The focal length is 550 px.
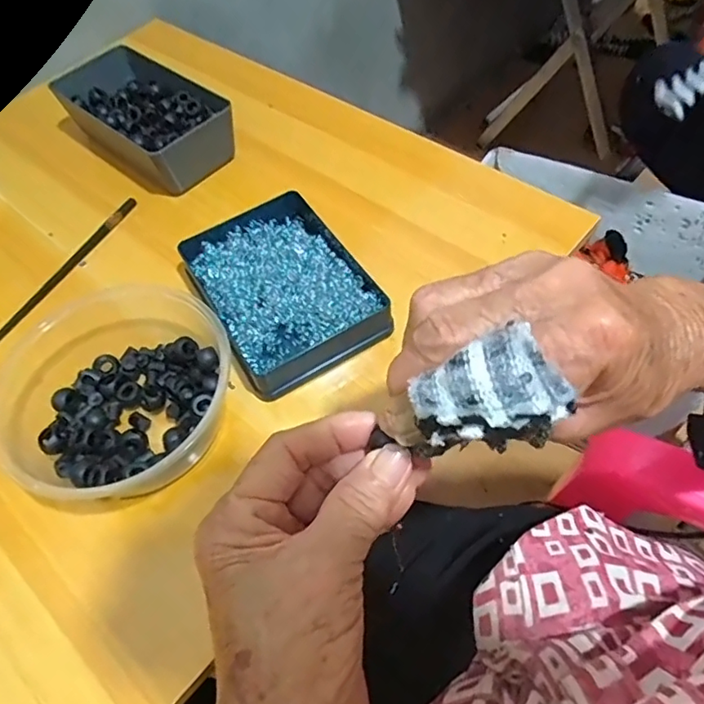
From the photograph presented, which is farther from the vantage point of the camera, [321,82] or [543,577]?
[321,82]

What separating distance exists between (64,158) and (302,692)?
0.559 meters

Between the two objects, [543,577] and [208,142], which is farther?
[208,142]

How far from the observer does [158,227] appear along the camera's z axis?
1.595ft

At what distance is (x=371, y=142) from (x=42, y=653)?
1.526 feet

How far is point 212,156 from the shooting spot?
506 mm

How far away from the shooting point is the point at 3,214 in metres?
0.511

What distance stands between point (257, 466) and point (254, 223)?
273 millimetres

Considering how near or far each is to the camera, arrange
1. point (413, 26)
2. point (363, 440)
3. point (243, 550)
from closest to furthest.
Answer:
point (243, 550)
point (363, 440)
point (413, 26)

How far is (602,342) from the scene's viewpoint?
0.176 metres

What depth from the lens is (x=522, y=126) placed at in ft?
4.278

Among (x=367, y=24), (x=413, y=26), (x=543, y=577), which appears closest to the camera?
(x=543, y=577)

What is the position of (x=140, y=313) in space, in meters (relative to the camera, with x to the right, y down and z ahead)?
(-0.166, -0.030, 0.432)

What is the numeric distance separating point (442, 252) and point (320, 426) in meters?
0.255

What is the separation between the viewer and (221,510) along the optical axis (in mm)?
208

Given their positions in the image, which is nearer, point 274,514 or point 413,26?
point 274,514

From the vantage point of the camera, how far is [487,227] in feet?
1.477

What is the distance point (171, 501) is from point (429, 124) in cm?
112.7

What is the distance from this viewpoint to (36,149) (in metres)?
0.571

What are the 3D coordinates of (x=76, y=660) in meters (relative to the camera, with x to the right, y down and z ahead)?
(-0.149, 0.166, 0.298)

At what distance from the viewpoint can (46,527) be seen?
0.340 metres

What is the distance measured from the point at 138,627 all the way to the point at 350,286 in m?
0.248

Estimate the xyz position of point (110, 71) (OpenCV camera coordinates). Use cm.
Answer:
(-24.6, -28.6, 56.5)
